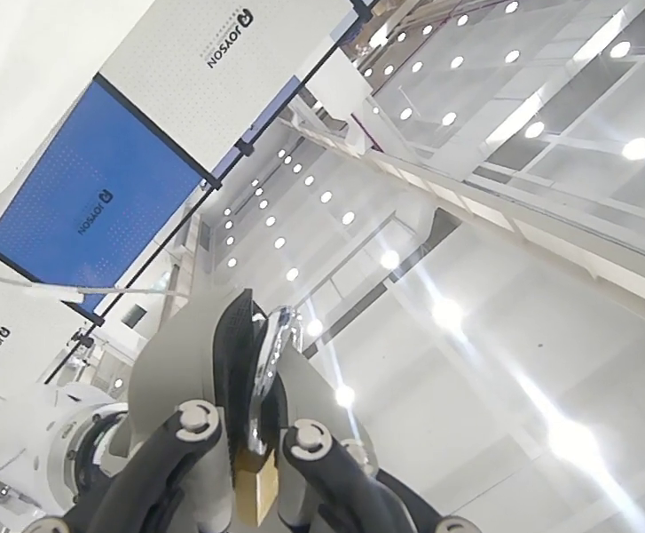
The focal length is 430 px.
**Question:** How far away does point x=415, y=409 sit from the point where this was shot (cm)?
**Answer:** 802.2 cm

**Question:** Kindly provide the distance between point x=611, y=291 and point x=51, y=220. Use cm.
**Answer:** 750.6 cm

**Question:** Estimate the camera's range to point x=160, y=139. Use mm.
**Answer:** 2885 mm

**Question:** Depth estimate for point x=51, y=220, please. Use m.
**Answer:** 2.909 m

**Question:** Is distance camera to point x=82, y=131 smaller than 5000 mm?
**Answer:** yes

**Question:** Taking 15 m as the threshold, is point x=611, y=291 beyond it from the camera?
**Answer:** no

